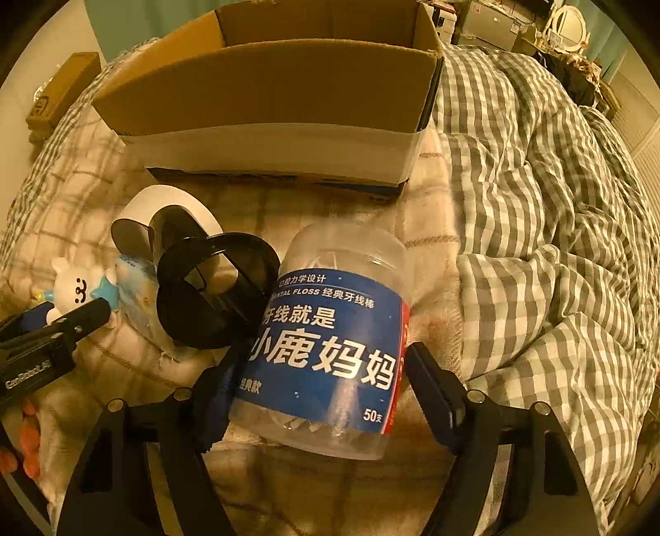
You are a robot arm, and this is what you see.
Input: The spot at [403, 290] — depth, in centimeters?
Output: 10.0 centimeters
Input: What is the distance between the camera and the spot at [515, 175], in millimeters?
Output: 180 millimeters
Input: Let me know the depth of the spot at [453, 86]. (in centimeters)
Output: 20.4 centimeters
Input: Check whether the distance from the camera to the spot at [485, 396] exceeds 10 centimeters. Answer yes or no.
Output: no
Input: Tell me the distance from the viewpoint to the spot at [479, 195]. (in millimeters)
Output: 161 millimeters
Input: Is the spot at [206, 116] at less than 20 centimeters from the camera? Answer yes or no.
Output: yes
